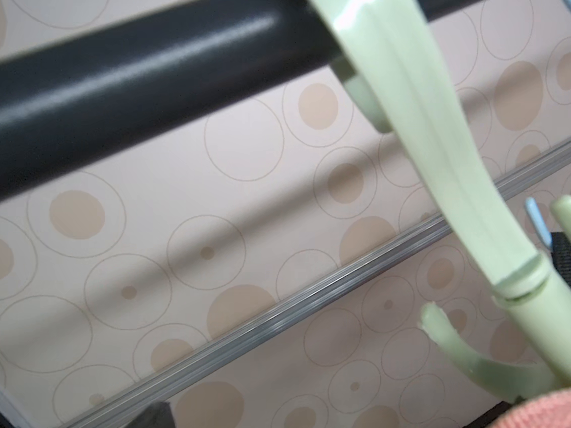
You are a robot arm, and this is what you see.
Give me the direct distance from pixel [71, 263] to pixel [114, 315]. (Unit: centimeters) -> 8.3 cm
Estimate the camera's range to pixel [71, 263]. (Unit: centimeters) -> 48.0 cm
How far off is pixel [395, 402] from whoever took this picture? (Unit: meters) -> 0.620 m
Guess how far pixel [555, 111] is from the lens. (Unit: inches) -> 21.4 in
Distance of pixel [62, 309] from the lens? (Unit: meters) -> 0.490 m
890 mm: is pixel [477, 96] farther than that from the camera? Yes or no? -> no
